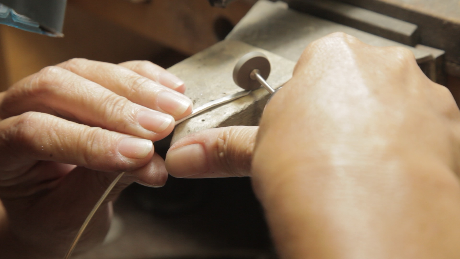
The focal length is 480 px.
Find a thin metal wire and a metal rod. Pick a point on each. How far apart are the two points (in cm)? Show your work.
Thin metal wire: at (91, 215), depth ~ 21.4 cm
Metal rod: at (215, 104), depth ~ 22.5 cm
Gap across the image ~ 7.5 cm
Depth gap = 22.5 - 21.4 = 1.1 cm
Distance = sqrt(gap across the image**2 + depth gap**2) = sqrt(7.5**2 + 1.1**2) = 7.6 cm
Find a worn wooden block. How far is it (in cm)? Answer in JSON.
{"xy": [222, 84], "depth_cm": 24.3}
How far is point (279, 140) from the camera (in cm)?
15.8
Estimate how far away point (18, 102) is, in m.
0.229
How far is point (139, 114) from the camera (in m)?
0.206
